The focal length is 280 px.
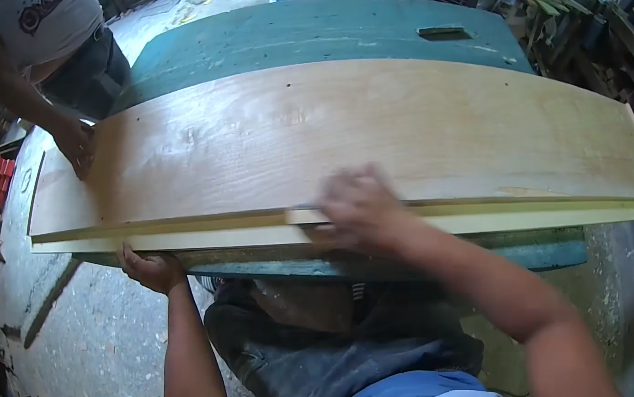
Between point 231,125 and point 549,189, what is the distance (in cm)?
59.8

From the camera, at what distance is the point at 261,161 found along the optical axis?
18.00 inches

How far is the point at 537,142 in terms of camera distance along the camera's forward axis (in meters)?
0.41

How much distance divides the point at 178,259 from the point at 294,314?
66.8 centimetres

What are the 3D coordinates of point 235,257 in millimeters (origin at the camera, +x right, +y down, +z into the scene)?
(-139, 97, 454)

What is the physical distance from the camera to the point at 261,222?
1.374 ft

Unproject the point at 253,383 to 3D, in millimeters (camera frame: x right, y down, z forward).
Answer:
(-142, 372, 475)

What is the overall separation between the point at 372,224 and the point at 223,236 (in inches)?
9.45

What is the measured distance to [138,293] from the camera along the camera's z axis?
1.17m

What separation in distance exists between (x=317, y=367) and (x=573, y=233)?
1.919ft

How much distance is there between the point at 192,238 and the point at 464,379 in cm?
54.1

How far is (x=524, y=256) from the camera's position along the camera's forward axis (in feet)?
1.27

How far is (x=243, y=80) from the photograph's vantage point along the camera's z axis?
20.41 inches

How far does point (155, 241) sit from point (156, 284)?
8.4 cm

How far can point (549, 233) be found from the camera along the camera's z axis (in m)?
0.39

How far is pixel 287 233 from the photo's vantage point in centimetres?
41.9

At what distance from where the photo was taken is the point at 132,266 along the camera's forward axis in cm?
44.2

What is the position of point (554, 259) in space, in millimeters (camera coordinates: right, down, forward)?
(443, 102, 377)
